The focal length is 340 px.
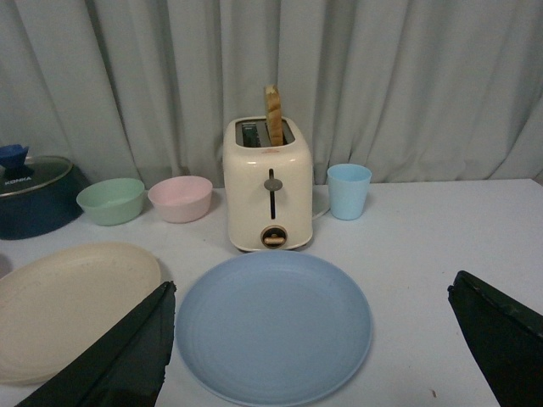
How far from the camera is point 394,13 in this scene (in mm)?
535

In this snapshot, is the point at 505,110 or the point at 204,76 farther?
the point at 505,110

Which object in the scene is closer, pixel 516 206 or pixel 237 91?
pixel 237 91

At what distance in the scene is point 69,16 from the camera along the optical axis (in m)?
0.523

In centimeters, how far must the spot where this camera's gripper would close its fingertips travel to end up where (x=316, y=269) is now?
38.1

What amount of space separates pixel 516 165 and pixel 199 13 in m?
0.703

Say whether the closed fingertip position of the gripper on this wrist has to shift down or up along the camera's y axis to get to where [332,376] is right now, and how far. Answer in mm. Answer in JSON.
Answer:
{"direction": "down", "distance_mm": 150}

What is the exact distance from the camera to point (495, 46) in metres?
0.577

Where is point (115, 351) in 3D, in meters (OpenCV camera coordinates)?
(-0.035, 0.032, 0.075)

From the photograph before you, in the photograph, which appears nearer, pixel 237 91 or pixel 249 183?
pixel 249 183

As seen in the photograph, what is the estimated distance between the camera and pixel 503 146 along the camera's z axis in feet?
2.267

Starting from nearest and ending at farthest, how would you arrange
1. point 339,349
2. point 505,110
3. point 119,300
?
1. point 339,349
2. point 119,300
3. point 505,110

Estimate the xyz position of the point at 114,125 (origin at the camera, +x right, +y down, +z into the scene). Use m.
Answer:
(-0.296, -0.154, 0.634)

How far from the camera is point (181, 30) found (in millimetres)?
536

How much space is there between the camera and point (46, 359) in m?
0.371

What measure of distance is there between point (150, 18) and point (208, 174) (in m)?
0.292

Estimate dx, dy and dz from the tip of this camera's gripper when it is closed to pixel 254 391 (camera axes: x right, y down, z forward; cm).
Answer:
(-2.5, 16.0, 23.3)

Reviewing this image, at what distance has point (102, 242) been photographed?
1.732 feet

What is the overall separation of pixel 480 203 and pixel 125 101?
2.324 ft

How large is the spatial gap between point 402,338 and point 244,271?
0.219 meters

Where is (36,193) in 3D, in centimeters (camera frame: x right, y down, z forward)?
(-39.4, -2.3, 55.9)

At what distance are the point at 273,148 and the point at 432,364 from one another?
1.063 feet

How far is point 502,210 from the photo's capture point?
64.1cm

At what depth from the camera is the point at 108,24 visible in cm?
54.4

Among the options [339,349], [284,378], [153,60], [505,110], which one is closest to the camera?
[284,378]

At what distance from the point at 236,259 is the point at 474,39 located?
1.778 ft

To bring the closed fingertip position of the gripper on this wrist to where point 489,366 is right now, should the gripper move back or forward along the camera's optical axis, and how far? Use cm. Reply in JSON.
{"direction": "back", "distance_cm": 1.7}
